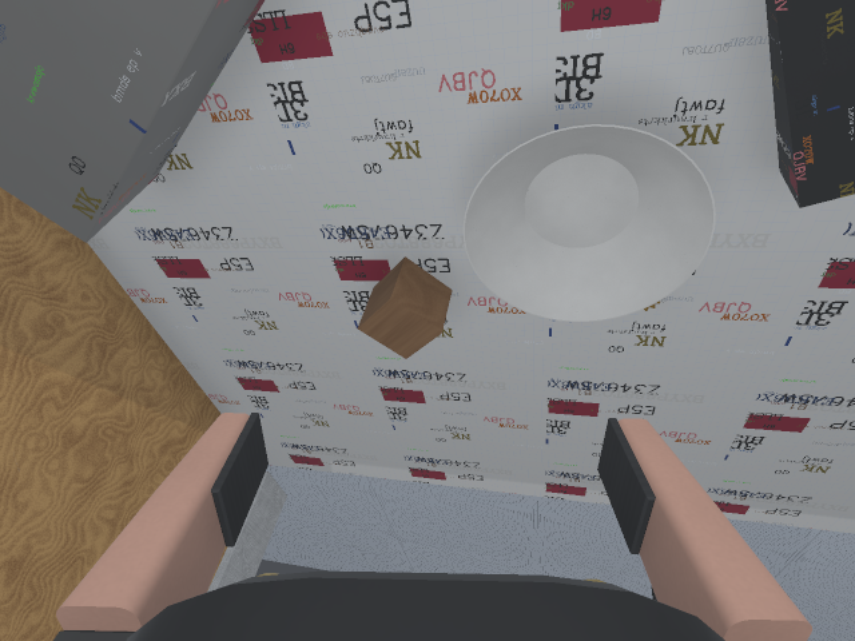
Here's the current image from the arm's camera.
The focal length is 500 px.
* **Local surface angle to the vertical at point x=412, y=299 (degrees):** 0
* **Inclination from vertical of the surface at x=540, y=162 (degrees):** 48
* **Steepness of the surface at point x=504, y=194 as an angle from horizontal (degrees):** 44
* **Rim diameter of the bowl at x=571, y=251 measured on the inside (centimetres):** 15.1
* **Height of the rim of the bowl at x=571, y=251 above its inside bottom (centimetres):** 4.0
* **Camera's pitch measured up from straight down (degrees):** 48
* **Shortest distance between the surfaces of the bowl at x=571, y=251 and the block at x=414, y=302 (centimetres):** 5.7
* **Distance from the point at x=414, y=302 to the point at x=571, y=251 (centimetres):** 12.6
